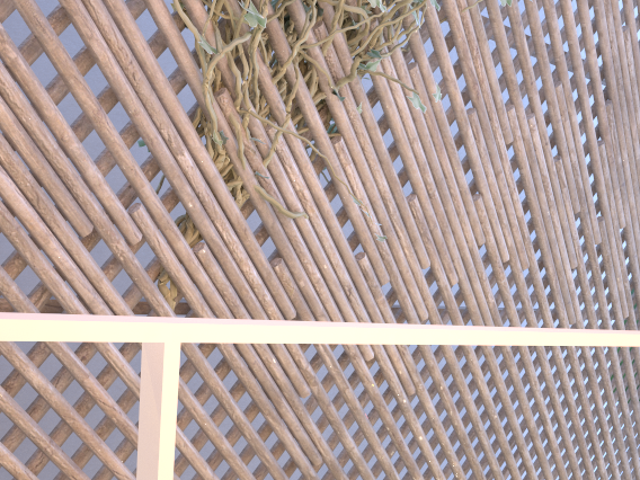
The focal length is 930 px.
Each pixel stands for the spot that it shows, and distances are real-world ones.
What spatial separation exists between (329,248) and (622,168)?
150cm

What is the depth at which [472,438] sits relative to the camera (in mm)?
3185

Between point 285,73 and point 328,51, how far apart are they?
13 centimetres

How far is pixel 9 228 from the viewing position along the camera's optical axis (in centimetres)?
182

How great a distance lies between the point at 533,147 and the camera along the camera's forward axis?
309cm

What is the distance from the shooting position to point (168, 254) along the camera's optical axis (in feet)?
6.86

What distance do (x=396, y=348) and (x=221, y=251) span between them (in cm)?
72

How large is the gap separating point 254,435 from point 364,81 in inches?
91.9

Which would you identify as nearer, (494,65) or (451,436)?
(494,65)

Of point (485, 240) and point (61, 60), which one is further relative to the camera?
point (485, 240)

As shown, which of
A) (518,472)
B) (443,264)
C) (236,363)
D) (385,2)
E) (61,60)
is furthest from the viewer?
(518,472)

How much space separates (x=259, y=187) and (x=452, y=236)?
0.78m

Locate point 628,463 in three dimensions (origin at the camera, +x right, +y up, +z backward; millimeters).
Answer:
(1363, -933, -4034)

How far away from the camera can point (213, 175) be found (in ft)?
7.12

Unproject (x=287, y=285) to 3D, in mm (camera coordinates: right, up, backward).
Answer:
(-78, -109, -2369)

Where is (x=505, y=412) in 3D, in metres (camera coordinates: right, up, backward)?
(0.65, -0.57, -3.24)

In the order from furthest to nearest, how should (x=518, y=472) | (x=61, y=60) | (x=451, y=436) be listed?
(x=518, y=472)
(x=451, y=436)
(x=61, y=60)

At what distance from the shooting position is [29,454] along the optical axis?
343 centimetres

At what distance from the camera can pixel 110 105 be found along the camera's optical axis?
6.72 ft

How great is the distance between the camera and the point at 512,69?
9.66 ft

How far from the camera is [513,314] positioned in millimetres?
3150

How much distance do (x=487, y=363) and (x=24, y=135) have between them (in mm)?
1755

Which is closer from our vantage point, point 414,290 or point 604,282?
point 414,290
